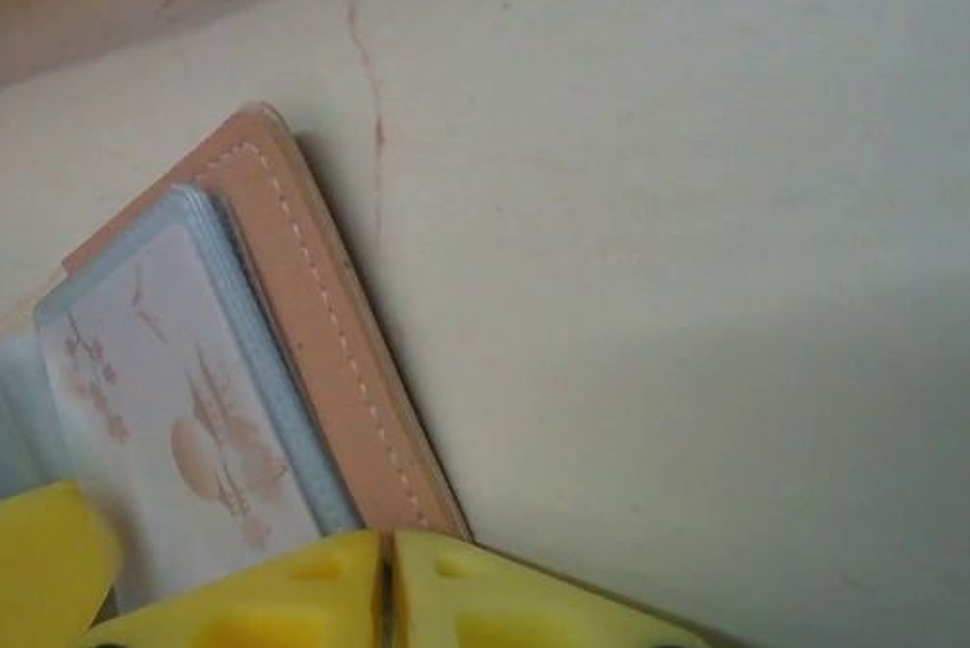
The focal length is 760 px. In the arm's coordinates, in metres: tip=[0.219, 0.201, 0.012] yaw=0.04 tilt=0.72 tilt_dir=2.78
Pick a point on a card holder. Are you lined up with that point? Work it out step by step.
Card holder: pixel (329, 335)
Going straight down, the gripper lands at: (406, 555)
Error right in the picture ≈ -0.008 m
Error up in the picture ≈ 0.028 m
Picture right, in the arm's axes = (cos(yaw), sin(yaw)) = (cos(0.04), sin(0.04)) = (0.999, 0.040)
Picture up, in the arm's axes = (-sin(yaw), cos(yaw)) = (-0.040, 0.999)
Move = error right × picture right + error up × picture up = -0.008 × (0.999, 0.040) + 0.028 × (-0.040, 0.999) = (-0.009, 0.028) m
New position = tip + move = (0.219, 0.201) + (-0.009, 0.028) = (0.210, 0.229) m
Distance to move = √((-0.009)² + 0.028²) = 0.029 m
Lined up (within 0.02 m)? 0.029 ≥ 0.02, so no
